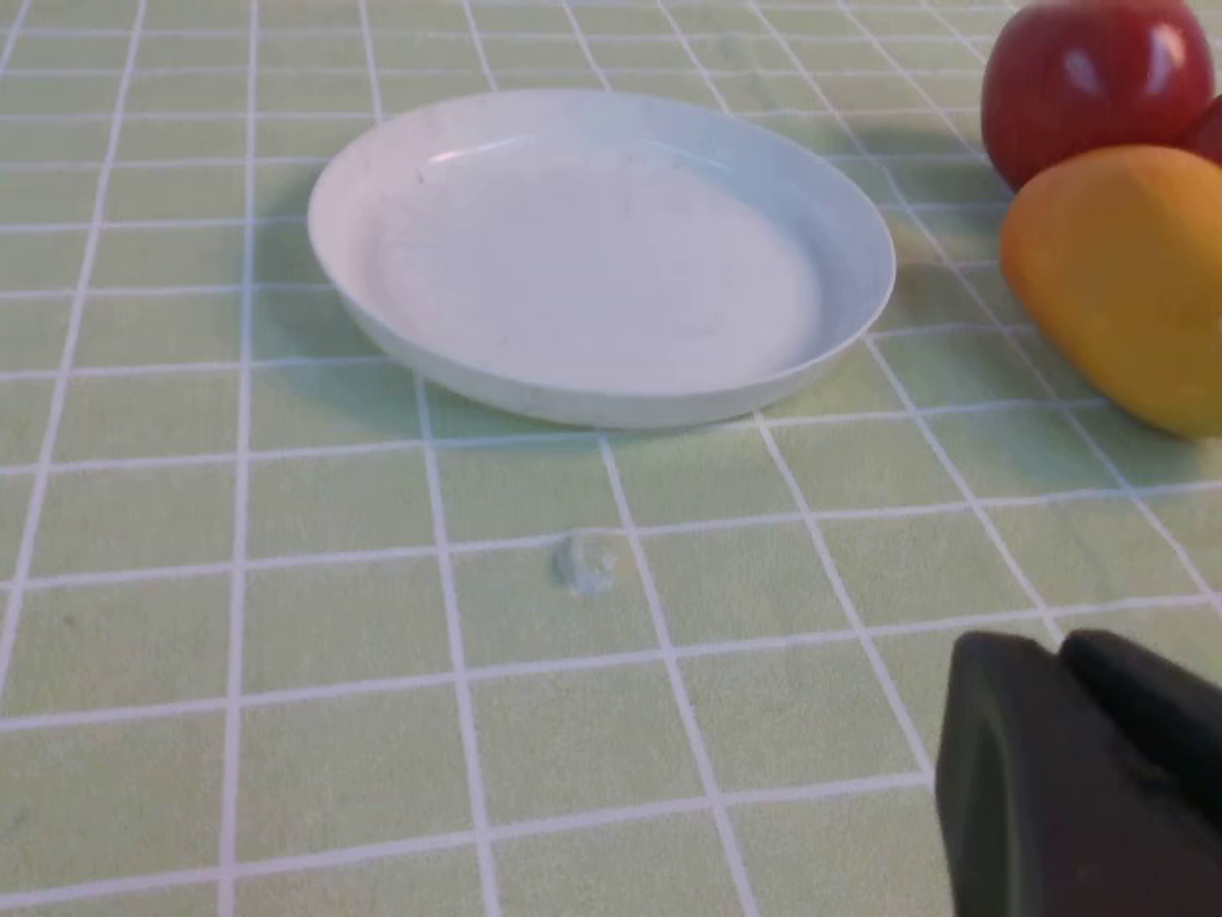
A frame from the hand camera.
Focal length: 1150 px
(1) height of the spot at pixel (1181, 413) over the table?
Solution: Approximately 18 mm.
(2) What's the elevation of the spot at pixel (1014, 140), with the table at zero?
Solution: Approximately 28 mm.
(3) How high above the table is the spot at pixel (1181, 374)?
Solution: Approximately 29 mm.
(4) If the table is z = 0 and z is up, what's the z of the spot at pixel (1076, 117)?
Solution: Approximately 44 mm.
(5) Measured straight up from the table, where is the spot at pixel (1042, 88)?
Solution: Approximately 48 mm.
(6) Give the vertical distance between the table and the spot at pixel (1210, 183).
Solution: Approximately 61 mm.
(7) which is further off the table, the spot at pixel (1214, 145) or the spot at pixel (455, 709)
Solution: The spot at pixel (1214, 145).
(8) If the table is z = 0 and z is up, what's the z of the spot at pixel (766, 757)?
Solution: Approximately 0 mm.
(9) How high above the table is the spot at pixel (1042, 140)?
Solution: Approximately 33 mm.
